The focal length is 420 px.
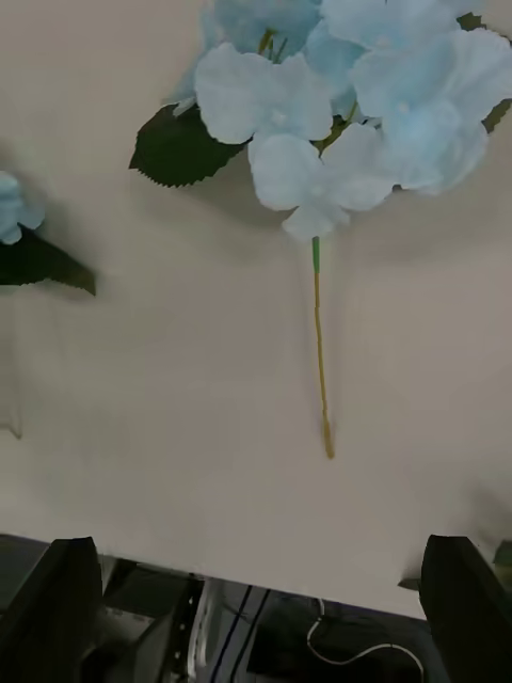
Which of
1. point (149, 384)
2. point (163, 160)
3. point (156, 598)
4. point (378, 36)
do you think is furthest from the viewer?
point (156, 598)

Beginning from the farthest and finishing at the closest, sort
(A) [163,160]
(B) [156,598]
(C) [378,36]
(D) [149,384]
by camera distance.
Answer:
(B) [156,598] > (D) [149,384] > (A) [163,160] > (C) [378,36]

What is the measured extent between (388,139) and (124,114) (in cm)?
19.9

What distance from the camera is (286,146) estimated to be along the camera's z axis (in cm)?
17.3

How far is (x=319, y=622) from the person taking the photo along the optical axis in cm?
140.6

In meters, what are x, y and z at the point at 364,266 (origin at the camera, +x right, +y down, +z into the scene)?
(0.075, -0.051, 0.277)

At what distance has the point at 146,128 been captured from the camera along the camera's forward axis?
24.9cm

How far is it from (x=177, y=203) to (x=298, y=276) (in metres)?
0.100

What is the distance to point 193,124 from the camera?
231 mm

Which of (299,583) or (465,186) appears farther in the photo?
(299,583)

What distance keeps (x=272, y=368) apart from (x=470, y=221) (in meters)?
0.165

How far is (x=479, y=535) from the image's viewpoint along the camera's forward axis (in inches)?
12.90

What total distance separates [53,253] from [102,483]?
232 millimetres

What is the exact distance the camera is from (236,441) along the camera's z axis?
14.02 inches

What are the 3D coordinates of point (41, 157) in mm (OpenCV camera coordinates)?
(-156, -138, 310)

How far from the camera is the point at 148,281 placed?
0.323 metres

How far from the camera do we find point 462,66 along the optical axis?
16.5cm

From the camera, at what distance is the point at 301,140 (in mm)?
169

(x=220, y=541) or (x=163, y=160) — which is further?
(x=220, y=541)

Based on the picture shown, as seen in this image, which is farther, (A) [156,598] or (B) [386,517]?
(A) [156,598]

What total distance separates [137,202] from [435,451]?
0.287 metres

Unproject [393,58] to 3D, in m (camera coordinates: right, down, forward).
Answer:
(0.052, -0.103, 0.150)

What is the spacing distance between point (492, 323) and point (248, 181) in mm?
184
